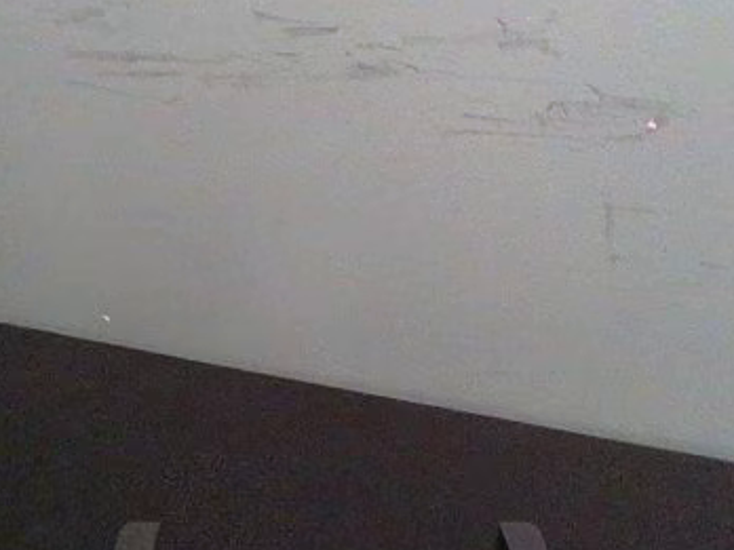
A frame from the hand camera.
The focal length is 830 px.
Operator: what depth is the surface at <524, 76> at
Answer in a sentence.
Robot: It's roughly 0.358 m from the lens.
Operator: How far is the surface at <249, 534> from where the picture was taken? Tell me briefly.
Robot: Approximately 0.331 m.
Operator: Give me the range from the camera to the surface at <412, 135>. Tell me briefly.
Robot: Roughly 0.379 m.
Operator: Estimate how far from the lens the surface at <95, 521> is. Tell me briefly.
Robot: Estimated at 0.329 m.
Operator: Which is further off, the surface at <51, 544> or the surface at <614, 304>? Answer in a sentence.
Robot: It's the surface at <614, 304>.
